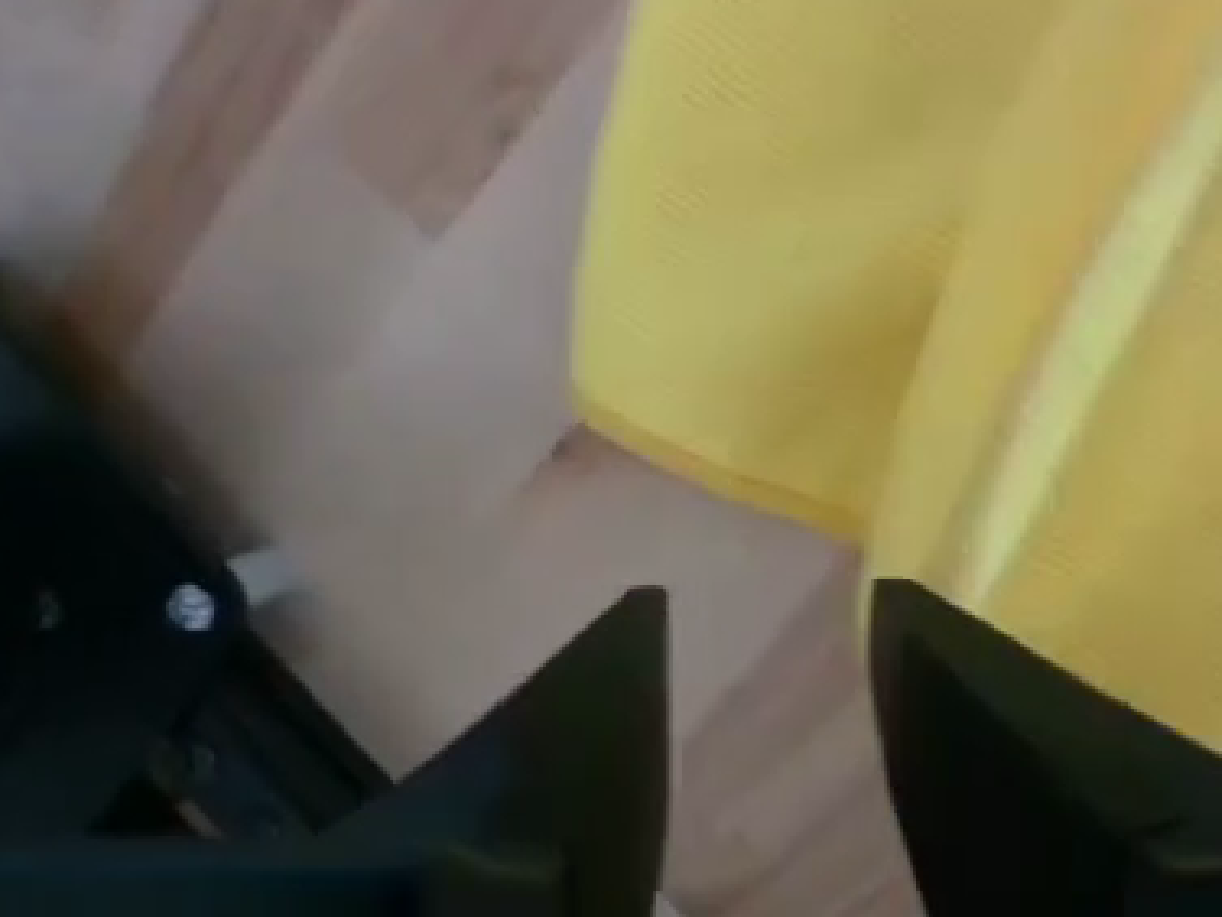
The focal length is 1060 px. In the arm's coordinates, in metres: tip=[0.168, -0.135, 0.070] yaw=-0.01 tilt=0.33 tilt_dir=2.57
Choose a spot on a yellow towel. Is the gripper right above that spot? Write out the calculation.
Yellow towel: pixel (1145, 252)
Where the gripper would land: (849, 489)
Error right in the picture ~ 0.043 m
Error up in the picture ~ 0.039 m
Picture right, in the arm's axes = (cos(yaw), sin(yaw)) = (cos(-0.01), sin(-0.01)) = (1.000, -0.010)
Picture up, in the arm's axes = (-sin(yaw), cos(yaw)) = (0.010, 1.000)
Move = error right * picture right + error up * picture up = 0.043 * (1.000, -0.010) + 0.039 * (0.010, 1.000) = (0.043, 0.039) m
Target = tip + move = (0.168, -0.135) + (0.043, 0.039) = (0.211, -0.096) m
Length of the move = sqrt(0.043**2 + 0.039**2) = 0.058 m
Lined up (within 0.02 m)? 0.058 >= 0.02, so no
